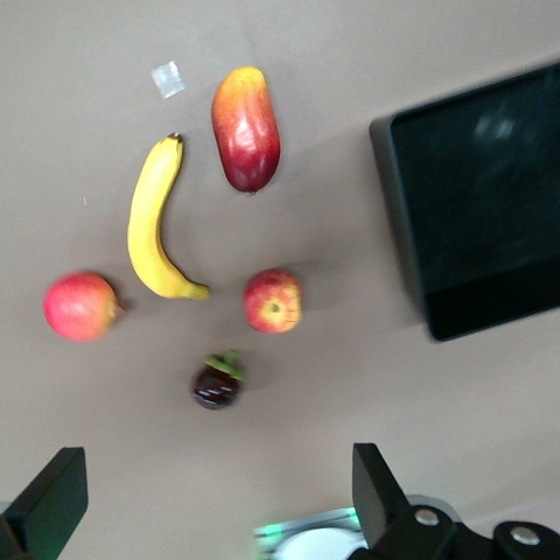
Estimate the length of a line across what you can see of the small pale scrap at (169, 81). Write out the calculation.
Actual size ≈ 3.0 cm
Endpoints: (161, 65), (175, 93)
Size in pixels = √((175 − 161)² + (93 − 65)²) = 31 px
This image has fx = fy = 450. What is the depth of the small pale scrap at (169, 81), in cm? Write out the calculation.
Distance = focal length × actual size / size in pixels = 450 × 3.0 / 31 = 43.5 cm
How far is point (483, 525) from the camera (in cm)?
70.5
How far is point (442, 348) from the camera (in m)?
0.591
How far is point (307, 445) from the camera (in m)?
0.640
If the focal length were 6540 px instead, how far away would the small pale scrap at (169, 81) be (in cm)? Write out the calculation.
Distance = focal length × actual size / size in pixels = 6540 × 3.0 / 31 = 632.9 cm
